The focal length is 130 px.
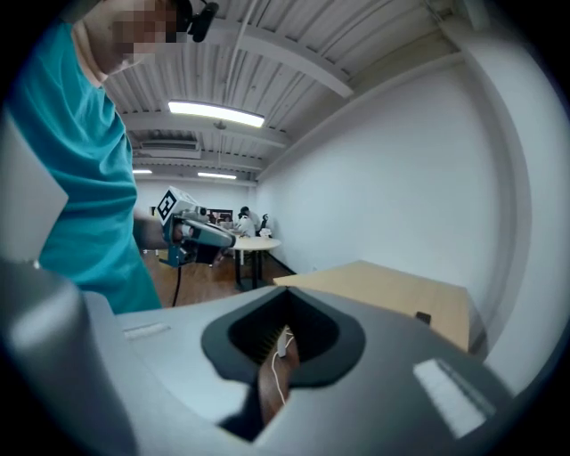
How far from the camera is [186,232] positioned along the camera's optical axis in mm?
231

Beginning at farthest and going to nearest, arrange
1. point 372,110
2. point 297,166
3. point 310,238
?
point 297,166 → point 310,238 → point 372,110

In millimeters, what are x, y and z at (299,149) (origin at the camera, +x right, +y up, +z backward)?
(253, 1401, -2306)

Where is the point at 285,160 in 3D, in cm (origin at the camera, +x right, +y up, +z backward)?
(-1.5, 142.7, -284.8)

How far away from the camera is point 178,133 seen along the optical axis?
7.058ft

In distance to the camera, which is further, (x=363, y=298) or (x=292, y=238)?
(x=292, y=238)

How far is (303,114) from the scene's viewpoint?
1824mm

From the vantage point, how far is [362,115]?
1.103m

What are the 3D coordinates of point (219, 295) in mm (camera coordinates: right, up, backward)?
(-919, -984, -1615)

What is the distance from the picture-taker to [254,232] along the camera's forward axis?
3243mm

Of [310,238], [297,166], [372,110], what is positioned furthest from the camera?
[297,166]

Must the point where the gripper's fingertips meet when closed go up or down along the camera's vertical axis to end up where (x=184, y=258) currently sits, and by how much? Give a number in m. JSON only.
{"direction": "down", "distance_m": 0.023}

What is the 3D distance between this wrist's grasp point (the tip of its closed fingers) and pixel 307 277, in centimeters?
82.4

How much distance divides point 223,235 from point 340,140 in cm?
179.0

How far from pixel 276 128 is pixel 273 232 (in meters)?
2.392

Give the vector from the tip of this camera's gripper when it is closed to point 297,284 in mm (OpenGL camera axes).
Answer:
(72, -309, -653)

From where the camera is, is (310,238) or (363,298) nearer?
(363,298)

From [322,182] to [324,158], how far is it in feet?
1.131

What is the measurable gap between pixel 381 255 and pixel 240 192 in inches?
202.05

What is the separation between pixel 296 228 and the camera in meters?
2.444

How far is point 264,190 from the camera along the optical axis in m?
4.116

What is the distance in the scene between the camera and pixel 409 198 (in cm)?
82.8

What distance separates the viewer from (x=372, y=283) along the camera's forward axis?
72.9 cm

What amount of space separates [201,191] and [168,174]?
1446mm

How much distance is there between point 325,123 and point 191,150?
279.7 cm

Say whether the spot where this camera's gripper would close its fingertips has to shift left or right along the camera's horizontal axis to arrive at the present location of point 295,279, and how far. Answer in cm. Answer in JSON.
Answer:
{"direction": "right", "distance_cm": 6.6}
